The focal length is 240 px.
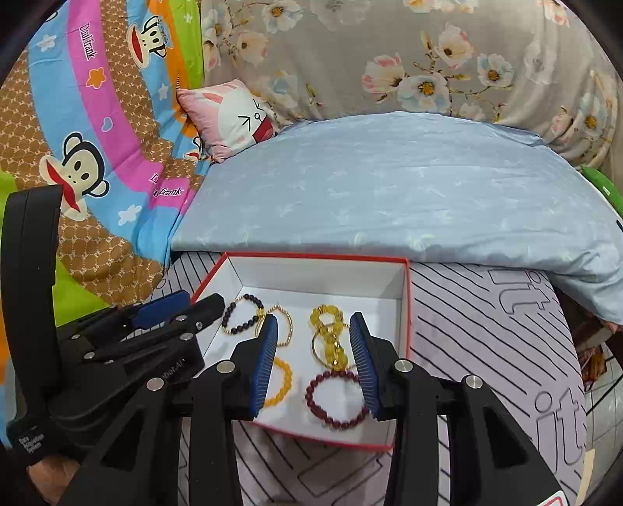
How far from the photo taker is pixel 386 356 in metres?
0.085

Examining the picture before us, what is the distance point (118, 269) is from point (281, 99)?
0.928 m

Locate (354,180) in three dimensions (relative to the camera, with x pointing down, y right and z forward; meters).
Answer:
(-0.164, 0.084, 0.461)

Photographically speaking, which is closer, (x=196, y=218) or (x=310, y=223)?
(x=310, y=223)

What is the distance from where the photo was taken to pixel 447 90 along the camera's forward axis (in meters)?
0.663

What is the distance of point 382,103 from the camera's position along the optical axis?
811 millimetres

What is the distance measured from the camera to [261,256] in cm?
29.1

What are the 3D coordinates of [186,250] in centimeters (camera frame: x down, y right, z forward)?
(-2.3, -26.1, 44.9)

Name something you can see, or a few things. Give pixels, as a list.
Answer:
- thin gold bangle (313, 348)

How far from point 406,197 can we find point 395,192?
2.7 cm

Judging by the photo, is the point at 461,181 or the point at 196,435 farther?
the point at 461,181

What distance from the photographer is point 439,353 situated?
212 millimetres

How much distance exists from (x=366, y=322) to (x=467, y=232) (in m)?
0.197

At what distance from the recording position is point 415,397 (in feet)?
0.197

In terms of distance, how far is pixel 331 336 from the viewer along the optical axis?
0.250 metres

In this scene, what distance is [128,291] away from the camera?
1.272 ft

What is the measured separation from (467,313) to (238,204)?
1.463 ft
